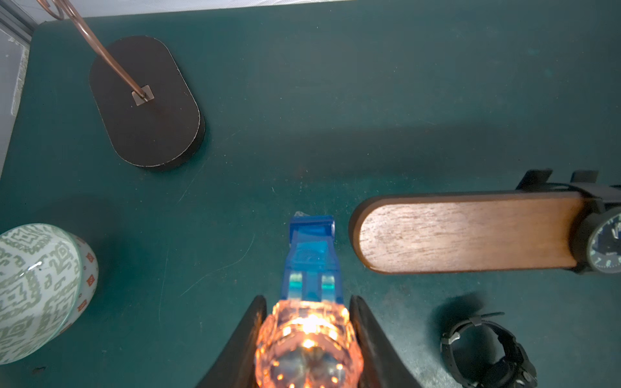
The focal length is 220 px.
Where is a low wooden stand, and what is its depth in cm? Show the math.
Location: (466, 232)
Endpoints: (469, 193), (472, 271)
Size in the image = sqrt((472 - 469)^2 + (271 - 193)^2) = 78 px
Actual size ≈ 4.4 cm
Distance from the camera = focal length * actual size / size in the image = 220 * 4.4 / 78 = 12.4 cm
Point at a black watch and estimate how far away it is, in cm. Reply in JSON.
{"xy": [512, 372], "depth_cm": 20.8}
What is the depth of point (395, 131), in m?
0.32
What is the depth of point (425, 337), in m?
0.25
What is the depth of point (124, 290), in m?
0.26
